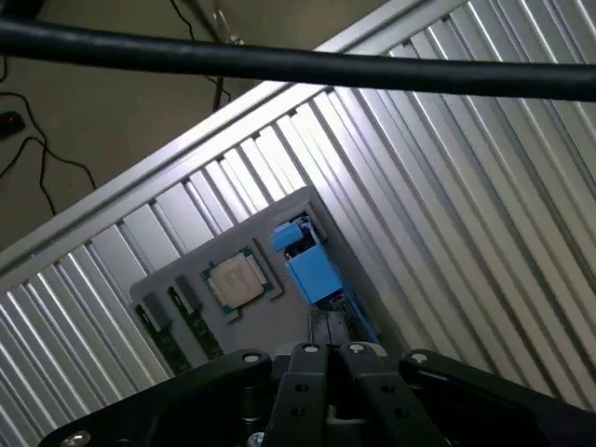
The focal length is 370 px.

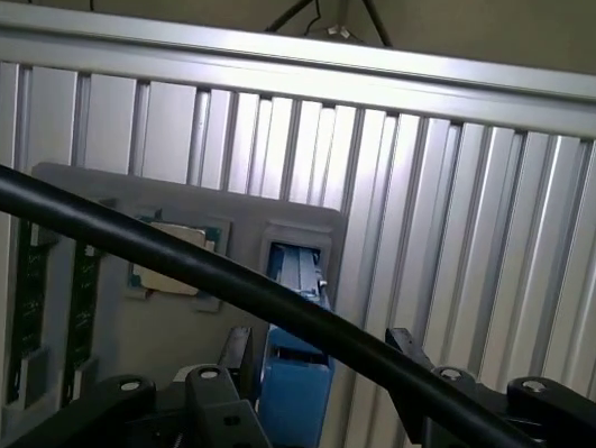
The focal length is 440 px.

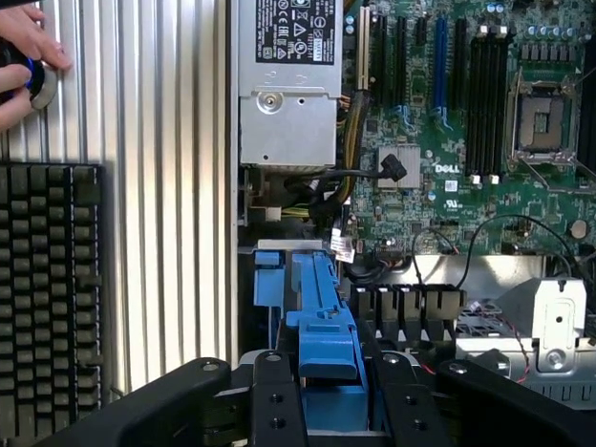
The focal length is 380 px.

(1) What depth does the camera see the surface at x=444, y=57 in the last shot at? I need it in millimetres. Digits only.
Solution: 390
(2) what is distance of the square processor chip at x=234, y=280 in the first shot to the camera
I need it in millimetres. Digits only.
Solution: 332
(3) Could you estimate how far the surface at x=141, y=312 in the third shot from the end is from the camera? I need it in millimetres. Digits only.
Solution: 330
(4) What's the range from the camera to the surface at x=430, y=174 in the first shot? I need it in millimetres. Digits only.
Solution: 336
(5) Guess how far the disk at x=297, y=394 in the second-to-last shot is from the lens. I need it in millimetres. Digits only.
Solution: 127
